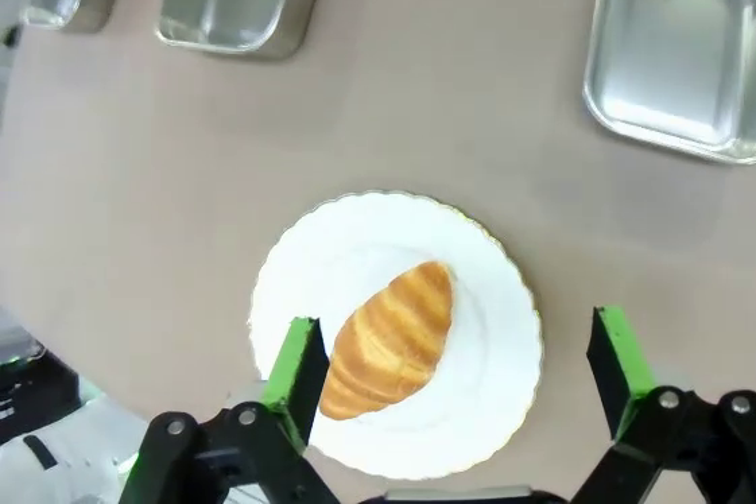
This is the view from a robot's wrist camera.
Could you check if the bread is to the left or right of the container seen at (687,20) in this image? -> left
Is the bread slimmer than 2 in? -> no
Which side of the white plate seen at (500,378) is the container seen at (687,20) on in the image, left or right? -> right
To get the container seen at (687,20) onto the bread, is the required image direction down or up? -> down
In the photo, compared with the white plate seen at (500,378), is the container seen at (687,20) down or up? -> up
